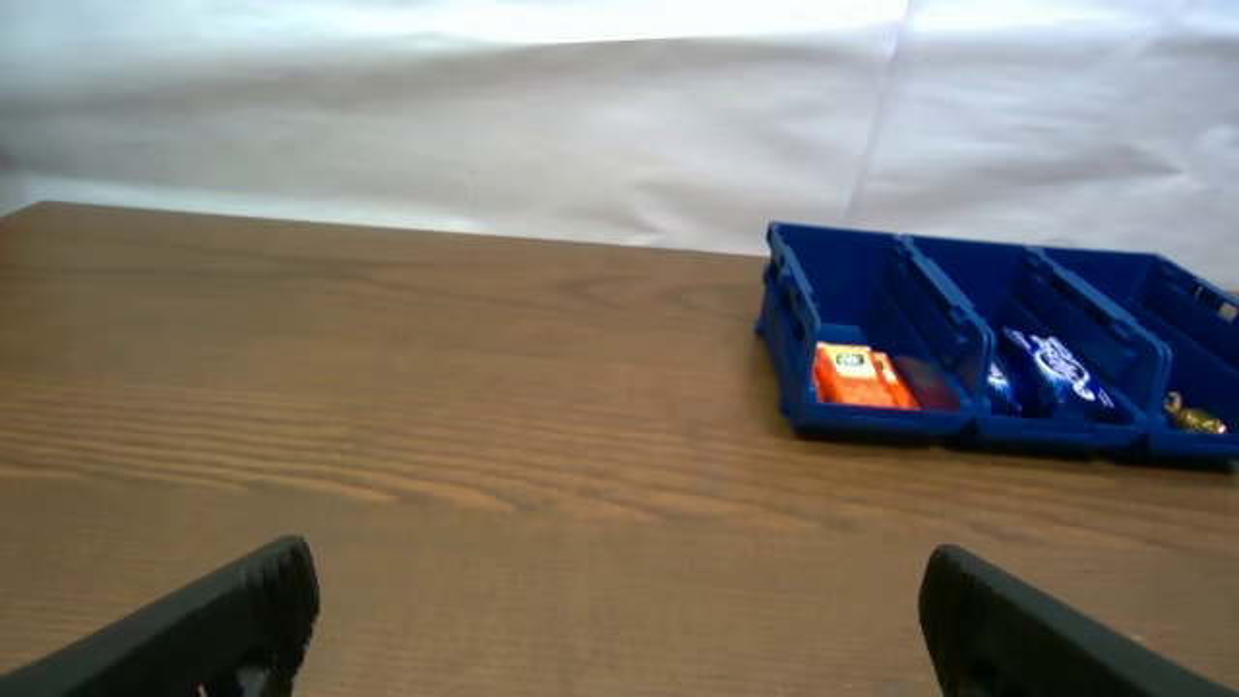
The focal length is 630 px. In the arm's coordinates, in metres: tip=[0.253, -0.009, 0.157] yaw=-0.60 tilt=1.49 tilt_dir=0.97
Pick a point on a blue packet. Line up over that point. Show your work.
Blue packet: pixel (1069, 395)
Where the gripper would land: below the image
Gap right in the image ≈ 0.262 m
Gap up in the image ≈ 0.249 m
Image right, in the arm's axes = (cos(yaw), sin(yaw)) = (cos(-0.60), sin(-0.60)) = (0.825, -0.565)
Image up, in the arm's axes = (-sin(yaw), cos(yaw)) = (0.565, 0.825)
Move = gap right · image right + gap up · image up = 0.262 · (0.825, -0.565) + 0.249 · (0.565, 0.825) = (0.357, 0.057) m
New position = tip + move = (0.253, -0.009) + (0.357, 0.057) = (0.610, 0.048) m
Length of the move = √(0.357² + 0.057²) = 0.362 m
Lined up to begin with (within 0.02 m)? 0.362 ≥ 0.02, so no
